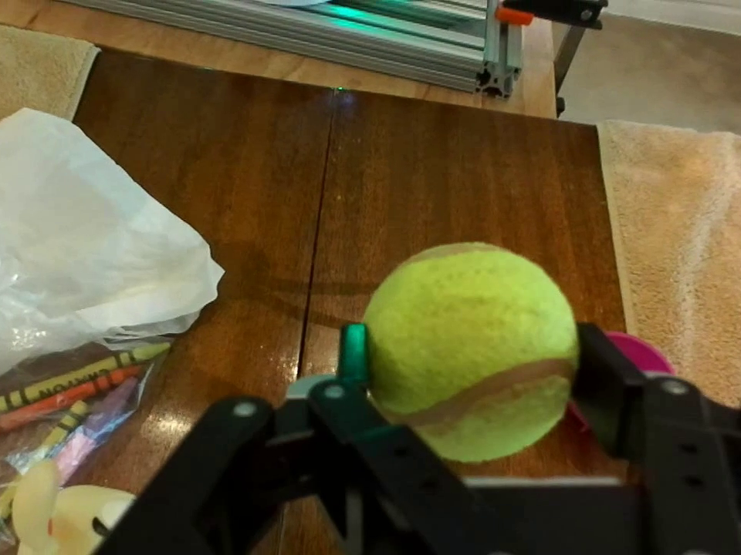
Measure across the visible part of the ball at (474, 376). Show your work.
True size ≈ 5.8 cm
Endpoints: (461, 243), (483, 461)
Size in the image = sqrt((483 - 461)^2 + (461 - 243)^2) = 219 px
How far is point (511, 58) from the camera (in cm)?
50.3
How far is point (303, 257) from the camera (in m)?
0.355
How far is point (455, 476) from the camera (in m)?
0.089
